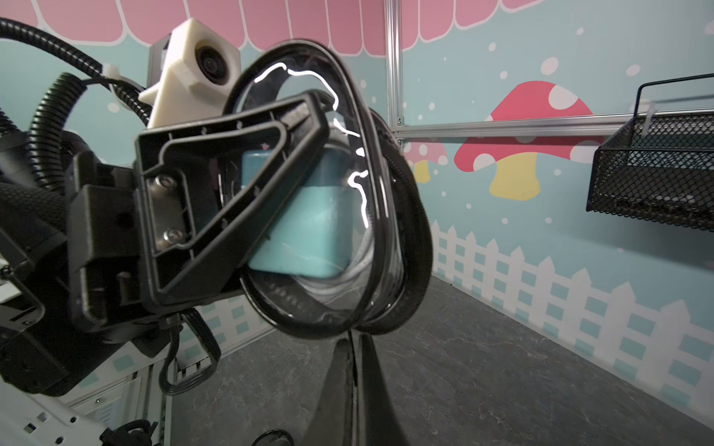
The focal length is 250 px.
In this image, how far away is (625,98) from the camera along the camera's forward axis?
405 mm

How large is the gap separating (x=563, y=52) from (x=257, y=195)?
0.62 metres

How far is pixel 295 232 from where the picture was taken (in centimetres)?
9.2

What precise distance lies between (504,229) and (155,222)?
27.37 inches

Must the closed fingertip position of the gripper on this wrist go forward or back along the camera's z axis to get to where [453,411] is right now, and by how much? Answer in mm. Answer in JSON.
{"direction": "forward", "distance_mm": 338}

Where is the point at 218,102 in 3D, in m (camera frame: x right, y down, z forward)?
(-0.078, -0.062, 0.146)

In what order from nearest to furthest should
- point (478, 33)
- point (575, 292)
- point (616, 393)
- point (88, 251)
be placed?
point (88, 251)
point (616, 393)
point (575, 292)
point (478, 33)

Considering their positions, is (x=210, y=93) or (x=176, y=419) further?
(x=176, y=419)

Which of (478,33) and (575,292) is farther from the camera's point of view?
(478,33)

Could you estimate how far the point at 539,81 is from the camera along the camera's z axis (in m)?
0.49

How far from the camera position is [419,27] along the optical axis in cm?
68.3

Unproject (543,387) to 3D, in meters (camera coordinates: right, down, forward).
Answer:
(0.352, 0.291, 0.455)

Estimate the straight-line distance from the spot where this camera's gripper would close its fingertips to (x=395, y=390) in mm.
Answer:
470

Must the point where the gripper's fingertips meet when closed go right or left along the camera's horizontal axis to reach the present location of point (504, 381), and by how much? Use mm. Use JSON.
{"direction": "right", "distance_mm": 290}

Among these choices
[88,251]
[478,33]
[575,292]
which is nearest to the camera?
[88,251]

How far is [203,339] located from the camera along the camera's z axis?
0.15 metres

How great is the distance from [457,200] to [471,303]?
264mm

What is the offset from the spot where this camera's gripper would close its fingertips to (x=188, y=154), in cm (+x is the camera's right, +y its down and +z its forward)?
(-6.6, -7.4, 0.4)

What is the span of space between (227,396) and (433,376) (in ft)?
1.35

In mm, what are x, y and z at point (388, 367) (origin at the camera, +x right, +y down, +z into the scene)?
(79, 295, 520)

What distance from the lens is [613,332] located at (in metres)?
0.48

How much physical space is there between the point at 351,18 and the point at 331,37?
8.2 centimetres

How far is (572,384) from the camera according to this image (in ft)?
1.49

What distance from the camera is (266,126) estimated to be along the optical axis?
0.277ft

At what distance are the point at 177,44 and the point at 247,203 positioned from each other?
10.6 centimetres

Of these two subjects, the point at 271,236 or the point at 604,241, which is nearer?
the point at 271,236

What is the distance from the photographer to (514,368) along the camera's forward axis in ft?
1.61
